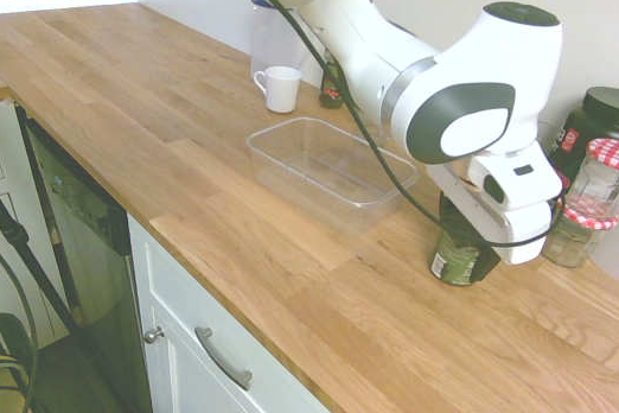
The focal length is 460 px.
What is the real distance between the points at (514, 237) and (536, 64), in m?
0.18
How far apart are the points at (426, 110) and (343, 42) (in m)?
0.12
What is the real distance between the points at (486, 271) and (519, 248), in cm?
11.4
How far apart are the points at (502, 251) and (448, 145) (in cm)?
17.7
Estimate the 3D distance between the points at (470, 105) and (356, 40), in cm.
13.4
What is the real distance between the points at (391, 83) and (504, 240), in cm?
22.3
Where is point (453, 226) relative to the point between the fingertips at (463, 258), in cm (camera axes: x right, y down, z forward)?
-1.2, -4.5, 0.5
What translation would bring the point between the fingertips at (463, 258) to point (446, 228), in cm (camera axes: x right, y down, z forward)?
-2.2, -4.2, 0.4
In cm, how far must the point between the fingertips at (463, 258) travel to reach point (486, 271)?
5.5
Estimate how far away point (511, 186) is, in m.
0.47
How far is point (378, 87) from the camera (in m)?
0.45
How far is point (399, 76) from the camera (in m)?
0.43
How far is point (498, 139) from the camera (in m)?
0.44
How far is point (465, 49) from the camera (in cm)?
41.3
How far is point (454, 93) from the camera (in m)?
0.40
